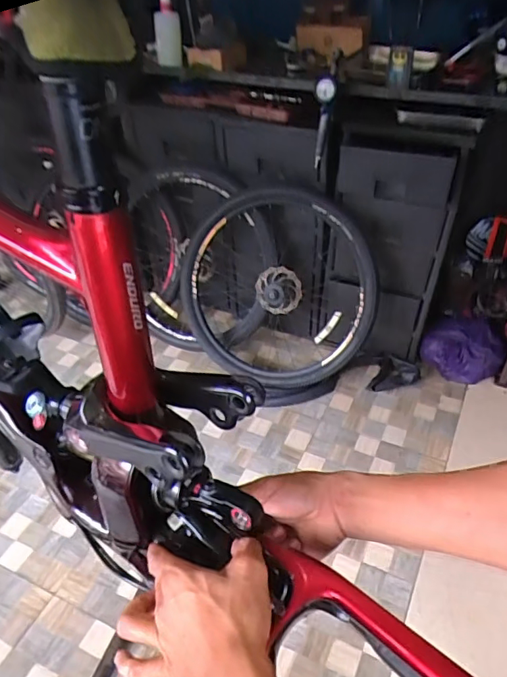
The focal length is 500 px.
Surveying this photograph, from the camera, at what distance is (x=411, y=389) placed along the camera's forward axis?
165.7 cm

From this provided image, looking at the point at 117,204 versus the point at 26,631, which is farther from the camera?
the point at 26,631

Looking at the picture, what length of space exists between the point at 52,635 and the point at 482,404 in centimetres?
139.4

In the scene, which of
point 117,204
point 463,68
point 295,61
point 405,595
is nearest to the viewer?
point 117,204

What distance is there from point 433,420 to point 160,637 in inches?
53.19

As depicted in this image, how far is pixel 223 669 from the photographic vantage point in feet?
0.973

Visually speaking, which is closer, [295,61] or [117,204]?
[117,204]

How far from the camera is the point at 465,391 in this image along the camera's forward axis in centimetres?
165.0

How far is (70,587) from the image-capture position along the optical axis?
120.2 centimetres

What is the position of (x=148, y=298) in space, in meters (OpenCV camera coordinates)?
(-0.388, -0.143, 1.874)

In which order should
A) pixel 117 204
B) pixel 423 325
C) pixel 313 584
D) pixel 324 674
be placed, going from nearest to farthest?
pixel 117 204, pixel 313 584, pixel 324 674, pixel 423 325

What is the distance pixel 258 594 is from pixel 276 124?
53.59 inches

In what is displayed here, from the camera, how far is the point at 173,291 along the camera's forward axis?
6.160 ft

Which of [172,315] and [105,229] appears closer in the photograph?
[105,229]

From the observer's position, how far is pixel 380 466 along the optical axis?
59.24 inches

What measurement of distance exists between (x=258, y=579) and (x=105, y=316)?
0.713ft

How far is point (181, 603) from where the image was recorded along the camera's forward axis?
1.130 ft

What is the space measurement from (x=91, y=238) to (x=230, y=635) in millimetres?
270

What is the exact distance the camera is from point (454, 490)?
40.5cm

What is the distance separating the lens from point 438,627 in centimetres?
112.1

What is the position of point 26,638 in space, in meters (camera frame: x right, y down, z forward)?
(-0.531, 0.699, 1.132)

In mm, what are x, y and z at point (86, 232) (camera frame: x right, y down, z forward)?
(-104, -66, 321)

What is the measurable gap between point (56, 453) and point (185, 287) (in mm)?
1259
